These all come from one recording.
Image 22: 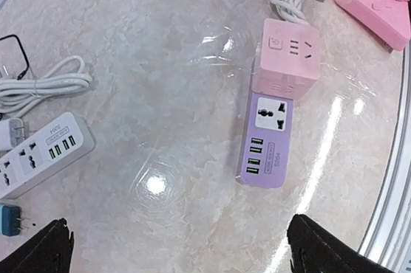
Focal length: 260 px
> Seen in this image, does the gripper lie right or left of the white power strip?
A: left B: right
B
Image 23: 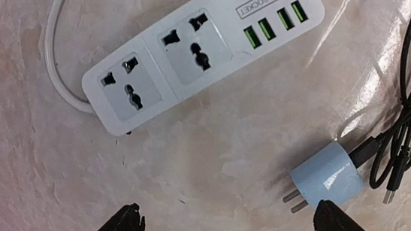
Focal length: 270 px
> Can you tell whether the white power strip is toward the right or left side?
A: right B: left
A
